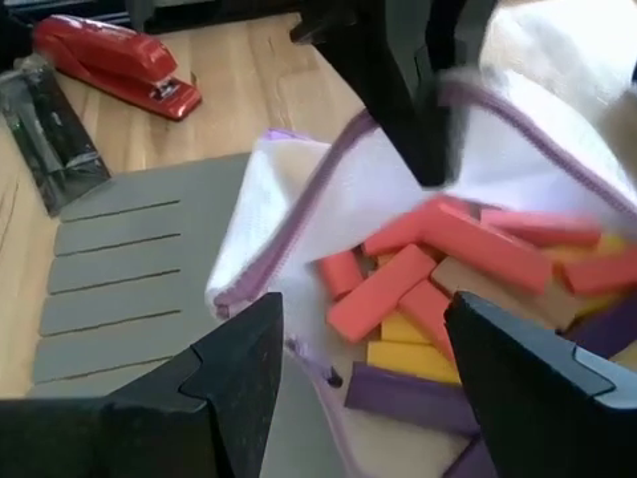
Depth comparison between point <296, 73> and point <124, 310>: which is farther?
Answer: Point <296, 73>.
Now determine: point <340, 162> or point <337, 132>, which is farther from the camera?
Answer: Point <337, 132> lies farther out.
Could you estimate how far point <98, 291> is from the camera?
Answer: Point <98, 291> sits about 30.8 centimeters away.
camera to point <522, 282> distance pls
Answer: I'd estimate 25.0 centimeters.
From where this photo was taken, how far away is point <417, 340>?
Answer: The depth is 25.7 centimeters.
